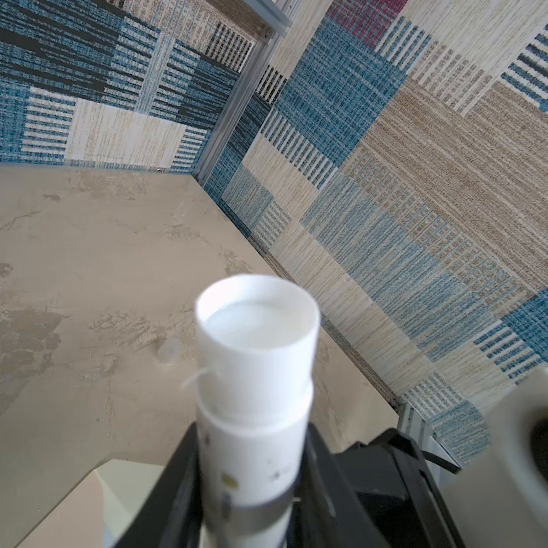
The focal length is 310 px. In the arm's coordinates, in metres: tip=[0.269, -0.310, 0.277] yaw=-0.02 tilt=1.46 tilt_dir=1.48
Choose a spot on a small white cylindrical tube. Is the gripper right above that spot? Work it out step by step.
Small white cylindrical tube: pixel (247, 457)
Going straight down, the gripper lands: below the picture
Gap right in the picture ≈ -0.016 m
Gap up in the picture ≈ -0.018 m, after correcting for the viewing angle (in raw pixels, the point is above the landing spot)
Picture right, in the arm's axes = (cos(yaw), sin(yaw)) = (cos(-0.02), sin(-0.02)) = (1.000, -0.020)
Picture up, in the arm's axes = (-sin(yaw), cos(yaw)) = (0.020, 1.000)
Move = gap right × picture right + gap up × picture up = -0.016 × (1.000, -0.020) + (-0.018) × (0.020, 1.000) = (-0.016, -0.018) m
Target = tip + move = (0.269, -0.310) + (-0.016, -0.018) = (0.253, -0.328) m
Distance to move = √((-0.016)² + (-0.018)²) = 0.024 m
Lined up (within 0.02 m)? 0.024 ≥ 0.02, so no
